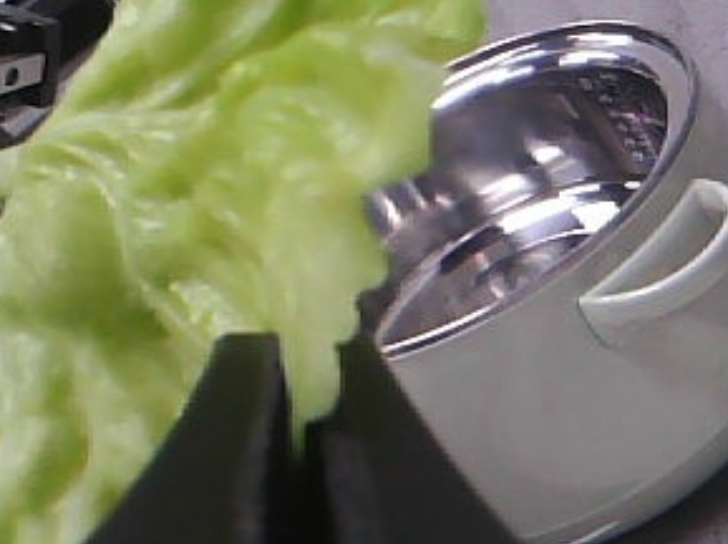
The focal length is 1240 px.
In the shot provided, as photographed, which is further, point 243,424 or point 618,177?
point 618,177

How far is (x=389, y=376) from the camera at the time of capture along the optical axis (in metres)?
0.107

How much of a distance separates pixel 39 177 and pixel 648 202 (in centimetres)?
36.5

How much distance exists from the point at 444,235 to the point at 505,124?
0.069m

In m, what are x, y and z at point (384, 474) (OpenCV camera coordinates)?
(0.001, 0.014, 0.092)

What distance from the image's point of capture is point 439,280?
671 mm

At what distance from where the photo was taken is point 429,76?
122mm

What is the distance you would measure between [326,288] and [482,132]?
1.775ft

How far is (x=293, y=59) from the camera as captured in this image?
0.129 metres

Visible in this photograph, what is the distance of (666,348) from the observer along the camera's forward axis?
1.603 feet

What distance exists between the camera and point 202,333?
0.420ft

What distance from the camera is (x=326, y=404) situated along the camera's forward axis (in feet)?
0.338

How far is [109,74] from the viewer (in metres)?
0.143

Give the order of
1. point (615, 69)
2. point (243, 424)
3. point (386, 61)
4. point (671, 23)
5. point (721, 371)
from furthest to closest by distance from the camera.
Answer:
point (671, 23)
point (615, 69)
point (721, 371)
point (386, 61)
point (243, 424)

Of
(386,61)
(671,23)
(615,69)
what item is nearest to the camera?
(386,61)

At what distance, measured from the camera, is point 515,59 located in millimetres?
637

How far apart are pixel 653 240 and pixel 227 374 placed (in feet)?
1.277

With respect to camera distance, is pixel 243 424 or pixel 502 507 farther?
pixel 502 507

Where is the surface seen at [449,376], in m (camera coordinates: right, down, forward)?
(0.032, 0.039, 0.481)

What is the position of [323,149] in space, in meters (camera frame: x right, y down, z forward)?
(-0.004, -0.012, 0.122)

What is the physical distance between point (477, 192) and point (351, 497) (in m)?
0.579

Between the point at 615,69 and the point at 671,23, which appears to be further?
the point at 671,23

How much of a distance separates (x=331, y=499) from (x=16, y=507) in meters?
0.057
